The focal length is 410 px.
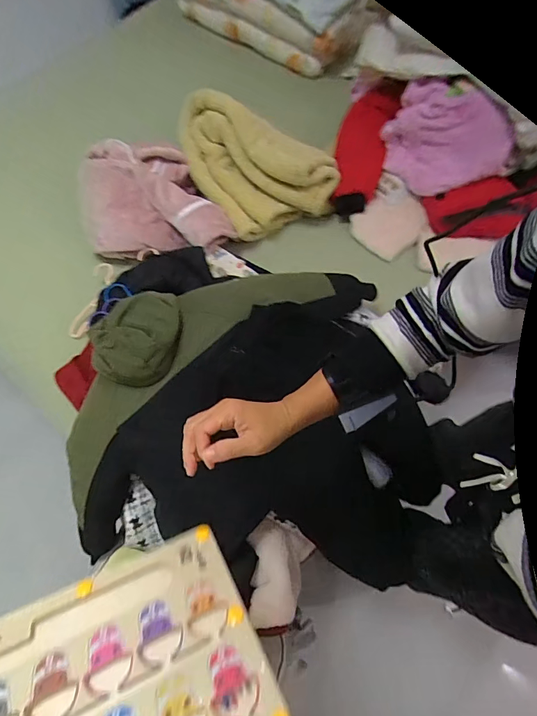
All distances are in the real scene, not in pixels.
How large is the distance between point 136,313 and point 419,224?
0.79 metres

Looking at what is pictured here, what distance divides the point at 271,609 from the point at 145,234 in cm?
88.1

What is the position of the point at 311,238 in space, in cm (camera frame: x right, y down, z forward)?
(12.3, -33.9, 114.4)

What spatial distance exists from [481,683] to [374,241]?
1244mm

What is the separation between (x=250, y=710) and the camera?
0.36 meters

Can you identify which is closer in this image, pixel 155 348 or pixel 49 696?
pixel 49 696

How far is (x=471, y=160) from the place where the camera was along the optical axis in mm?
1021

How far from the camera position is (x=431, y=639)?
119.1cm

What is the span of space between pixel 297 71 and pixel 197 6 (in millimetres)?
424

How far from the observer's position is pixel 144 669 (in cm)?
38.5

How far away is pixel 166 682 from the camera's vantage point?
0.38 meters

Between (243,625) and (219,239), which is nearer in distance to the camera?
(243,625)

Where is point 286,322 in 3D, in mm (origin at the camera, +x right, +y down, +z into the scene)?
(35, -70, 803)

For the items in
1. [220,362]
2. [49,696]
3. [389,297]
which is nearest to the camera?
[49,696]

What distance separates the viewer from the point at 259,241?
1131 millimetres

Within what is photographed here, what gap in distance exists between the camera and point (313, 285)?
0.93 m

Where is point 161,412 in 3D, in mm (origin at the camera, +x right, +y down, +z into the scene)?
(-200, 102, 761)

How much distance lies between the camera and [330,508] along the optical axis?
0.86 metres

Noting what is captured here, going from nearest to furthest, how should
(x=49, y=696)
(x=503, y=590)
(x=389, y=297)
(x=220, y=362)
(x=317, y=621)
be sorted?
1. (x=49, y=696)
2. (x=503, y=590)
3. (x=220, y=362)
4. (x=389, y=297)
5. (x=317, y=621)

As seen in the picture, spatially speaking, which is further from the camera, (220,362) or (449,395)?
(449,395)

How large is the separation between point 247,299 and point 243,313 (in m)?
0.03

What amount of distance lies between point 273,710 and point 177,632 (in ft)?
0.38

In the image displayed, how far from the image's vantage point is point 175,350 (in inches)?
31.64
